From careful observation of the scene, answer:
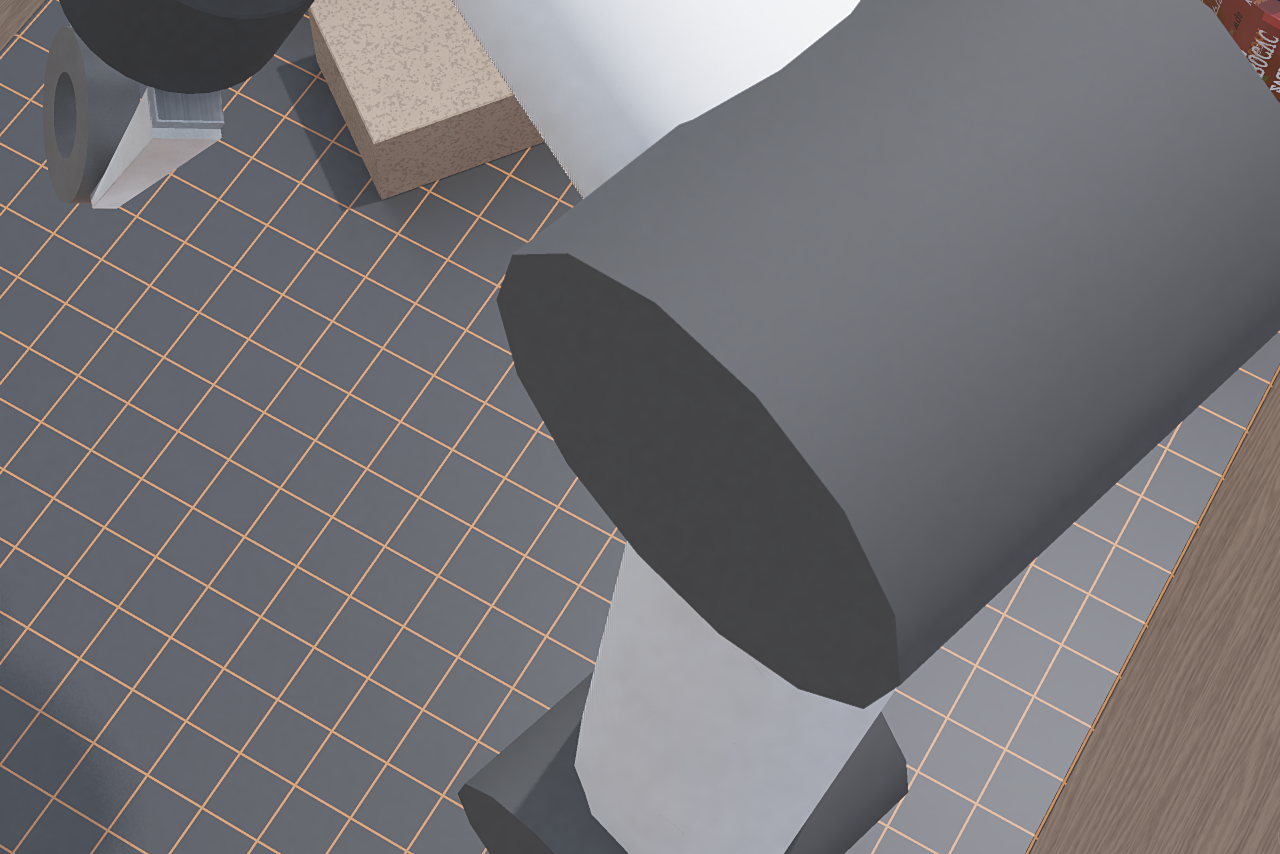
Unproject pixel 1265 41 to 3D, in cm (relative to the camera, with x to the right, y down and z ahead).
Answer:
(28.7, -17.7, 105.7)

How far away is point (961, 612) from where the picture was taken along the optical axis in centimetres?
42.1

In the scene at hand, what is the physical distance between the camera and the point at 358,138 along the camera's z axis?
1133 millimetres

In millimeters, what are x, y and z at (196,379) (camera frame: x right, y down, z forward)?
(-210, -22, 1088)

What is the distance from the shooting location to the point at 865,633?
0.417m

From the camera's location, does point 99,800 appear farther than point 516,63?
Yes

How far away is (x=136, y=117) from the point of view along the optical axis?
76.6 centimetres

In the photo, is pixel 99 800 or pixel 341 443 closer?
pixel 99 800

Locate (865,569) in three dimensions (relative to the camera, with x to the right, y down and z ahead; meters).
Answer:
(0.039, 0.025, 0.398)

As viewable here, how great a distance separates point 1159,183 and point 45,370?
2.524 feet

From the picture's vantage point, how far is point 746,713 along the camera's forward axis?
23.03 inches

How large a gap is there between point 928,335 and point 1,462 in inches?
29.64

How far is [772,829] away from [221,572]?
0.411 m

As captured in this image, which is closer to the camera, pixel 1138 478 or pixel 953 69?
pixel 953 69

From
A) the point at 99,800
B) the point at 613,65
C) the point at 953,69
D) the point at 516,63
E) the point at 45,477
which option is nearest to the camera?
the point at 953,69

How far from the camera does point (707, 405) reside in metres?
0.405

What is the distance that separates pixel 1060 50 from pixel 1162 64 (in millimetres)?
19

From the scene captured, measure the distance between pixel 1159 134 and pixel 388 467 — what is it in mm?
688

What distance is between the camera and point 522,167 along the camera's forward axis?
1146mm

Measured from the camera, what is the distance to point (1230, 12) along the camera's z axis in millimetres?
1064

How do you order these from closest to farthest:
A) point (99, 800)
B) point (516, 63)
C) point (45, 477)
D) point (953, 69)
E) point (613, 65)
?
point (953, 69) < point (613, 65) < point (516, 63) < point (99, 800) < point (45, 477)

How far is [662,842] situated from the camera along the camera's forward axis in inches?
28.72

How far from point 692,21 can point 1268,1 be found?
66.1 centimetres
